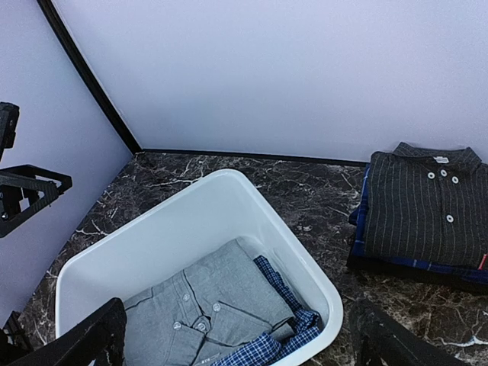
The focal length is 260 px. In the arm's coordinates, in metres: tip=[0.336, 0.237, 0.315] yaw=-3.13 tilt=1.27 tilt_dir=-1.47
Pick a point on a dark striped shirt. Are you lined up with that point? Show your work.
Dark striped shirt: at (427, 207)
Where the gripper would land if it went straight down: (286, 357)
Gap right in the picture: about 0.217 m
Gap up in the picture: about 0.161 m
Picture right, in the arm's axes = (cos(yaw), sin(yaw)) = (cos(-3.13), sin(-3.13)) = (-1.000, -0.012)
Picture up, in the arm's axes = (-sin(yaw), cos(yaw)) = (0.012, -1.000)
Move = gap right * picture right + gap up * picture up = 0.217 * (-1.000, -0.012) + 0.161 * (0.012, -1.000) = (-0.215, -0.164) m
New position = tip + move = (0.336, 0.237) + (-0.215, -0.164) = (0.121, 0.073) m
Distance to move = sqrt((-0.215)^2 + (-0.164)^2) = 0.270 m
Lined up (within 0.02 m)? 0.270 >= 0.02, so no
